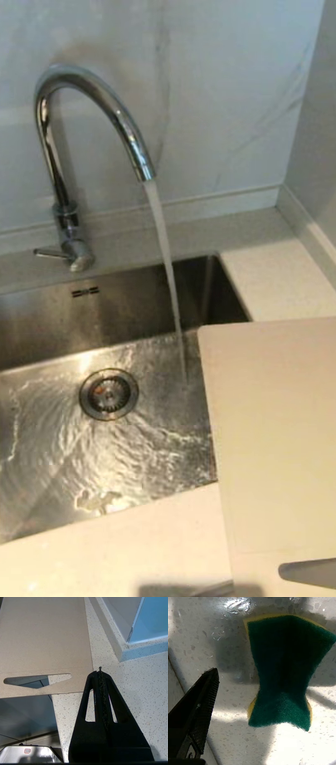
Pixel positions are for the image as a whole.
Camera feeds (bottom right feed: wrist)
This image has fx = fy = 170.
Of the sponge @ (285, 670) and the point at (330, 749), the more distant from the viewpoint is the point at (330, 749).
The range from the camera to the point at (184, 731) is 8 centimeters.
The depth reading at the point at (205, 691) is 10 centimeters.
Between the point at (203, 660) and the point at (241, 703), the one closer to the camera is the point at (203, 660).
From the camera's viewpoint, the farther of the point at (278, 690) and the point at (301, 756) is the point at (301, 756).
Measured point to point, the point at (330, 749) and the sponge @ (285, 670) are 13 centimeters apart.
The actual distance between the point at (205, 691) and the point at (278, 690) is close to 6 centimeters.
